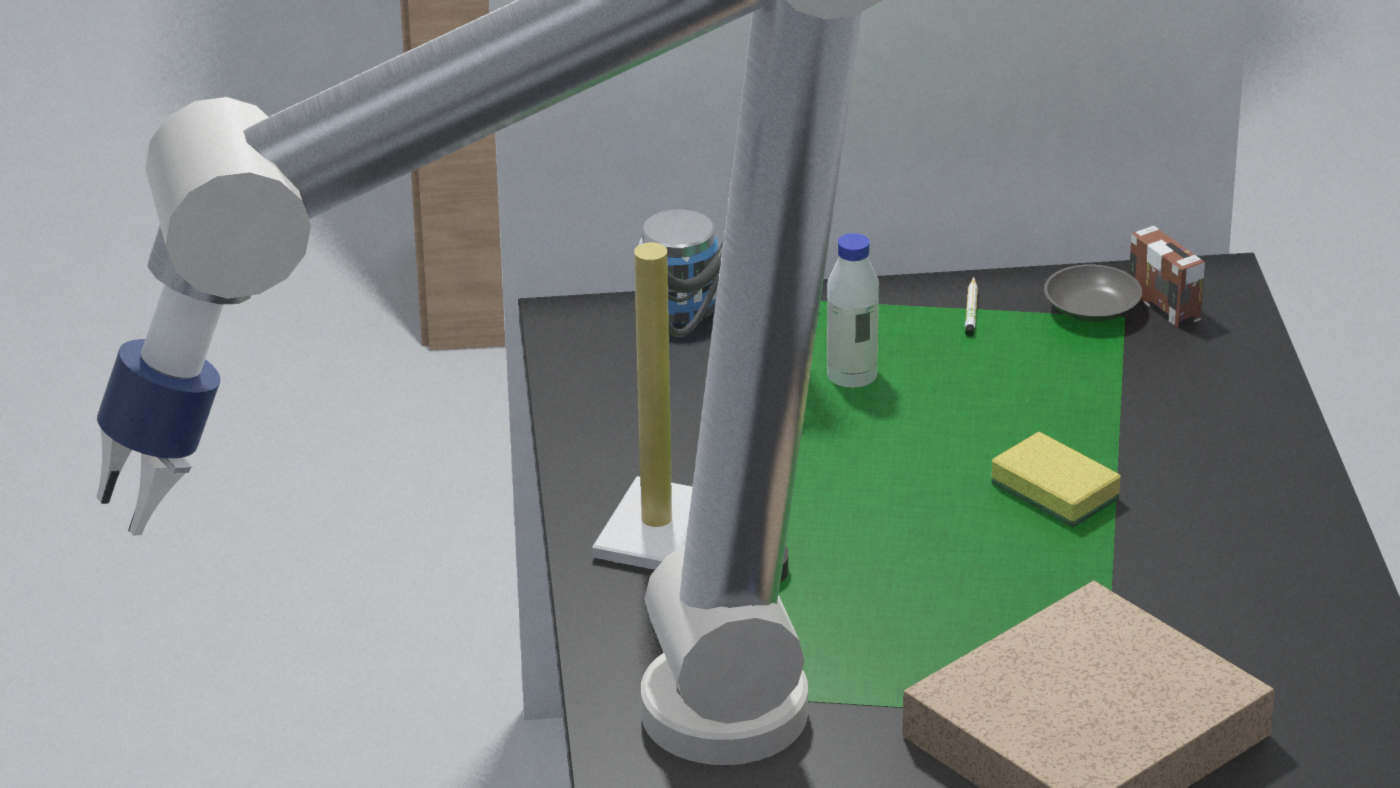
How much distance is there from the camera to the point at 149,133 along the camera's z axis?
17.745 feet

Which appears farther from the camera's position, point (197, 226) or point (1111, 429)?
point (1111, 429)

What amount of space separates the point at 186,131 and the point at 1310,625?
1116mm

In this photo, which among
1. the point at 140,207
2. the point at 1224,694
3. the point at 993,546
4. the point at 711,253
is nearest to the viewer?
the point at 1224,694

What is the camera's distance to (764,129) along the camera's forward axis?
2902mm

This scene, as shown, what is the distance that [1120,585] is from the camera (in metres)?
3.391

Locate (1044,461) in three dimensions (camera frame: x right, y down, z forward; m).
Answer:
(0.318, 0.062, 3.504)

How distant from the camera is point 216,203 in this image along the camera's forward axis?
2.804 metres

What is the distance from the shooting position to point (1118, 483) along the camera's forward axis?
3488 millimetres

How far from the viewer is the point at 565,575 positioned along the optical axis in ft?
11.201

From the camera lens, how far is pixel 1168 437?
358.6 cm

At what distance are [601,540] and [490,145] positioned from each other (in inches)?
55.56

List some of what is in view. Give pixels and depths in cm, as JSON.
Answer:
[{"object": "box", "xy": [1088, 703], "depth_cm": 316.9}, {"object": "bottle", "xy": [852, 315], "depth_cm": 361.7}]

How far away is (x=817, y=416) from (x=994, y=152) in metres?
0.455

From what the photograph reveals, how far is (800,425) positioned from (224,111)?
1.764 ft

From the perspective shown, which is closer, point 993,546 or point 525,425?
point 993,546

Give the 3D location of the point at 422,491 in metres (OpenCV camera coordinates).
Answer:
(-0.341, 0.120, 4.659)

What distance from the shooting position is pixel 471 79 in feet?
9.251
